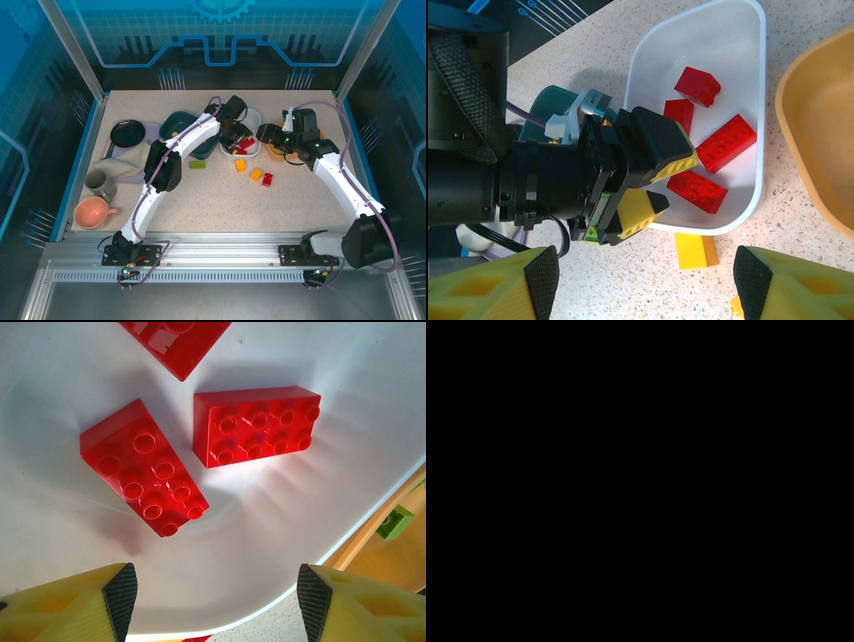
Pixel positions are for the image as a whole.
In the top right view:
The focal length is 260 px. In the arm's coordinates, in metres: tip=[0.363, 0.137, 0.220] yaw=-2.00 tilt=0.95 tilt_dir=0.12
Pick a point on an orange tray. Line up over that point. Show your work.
Orange tray: pixel (821, 133)
Where the gripper would land: (770, 249)
Error right in the image ≈ 0.061 m
Error up in the image ≈ 0.105 m
Image right, in the arm's axes = (cos(yaw), sin(yaw)) = (cos(-2.00), sin(-2.00)) = (-0.416, -0.909)
Image up, in the arm's axes = (-sin(yaw), cos(yaw)) = (0.909, -0.416)
Move = error right * image right + error up * image up = 0.061 * (-0.416, -0.909) + 0.105 * (0.909, -0.416) = (0.070, -0.099) m
New position = tip + move = (0.363, 0.137) + (0.070, -0.099) = (0.433, 0.038) m
Distance to move = sqrt(0.070^2 + (-0.099)^2) = 0.121 m
Lined up already (within 0.02 m)? 0.121 >= 0.02, so no
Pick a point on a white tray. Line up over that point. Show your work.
White tray: pixel (721, 40)
Where the gripper would land: (770, 249)
Error right in the image ≈ -0.017 m
Error up in the image ≈ 0.248 m
Image right, in the arm's axes = (cos(yaw), sin(yaw)) = (cos(-2.00), sin(-2.00)) = (-0.416, -0.909)
Image up, in the arm's axes = (-sin(yaw), cos(yaw)) = (0.909, -0.416)
Move = error right * image right + error up * image up = -0.017 * (-0.416, -0.909) + 0.248 * (0.909, -0.416) = (0.233, -0.088) m
New position = tip + move = (0.363, 0.137) + (0.233, -0.088) = (0.596, 0.049) m
Distance to move = sqrt(0.233^2 + (-0.088)^2) = 0.249 m
Lined up already (within 0.02 m)? 0.249 >= 0.02, so no
